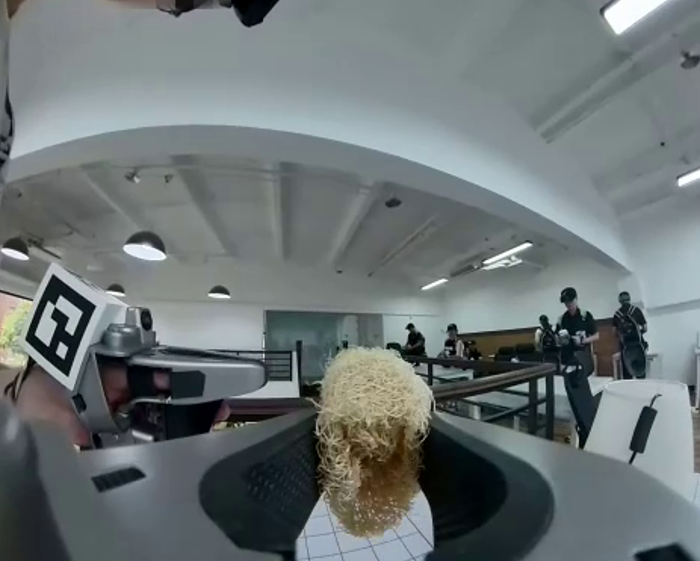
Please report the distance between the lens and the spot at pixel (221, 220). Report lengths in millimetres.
4559 millimetres
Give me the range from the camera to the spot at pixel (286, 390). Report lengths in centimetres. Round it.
558 centimetres
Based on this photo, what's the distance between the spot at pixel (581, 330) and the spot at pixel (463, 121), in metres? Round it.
2.37 metres
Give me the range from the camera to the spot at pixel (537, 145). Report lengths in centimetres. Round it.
179 centimetres
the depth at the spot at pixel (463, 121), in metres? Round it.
1.44 metres
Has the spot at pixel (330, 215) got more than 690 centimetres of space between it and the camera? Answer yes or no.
no
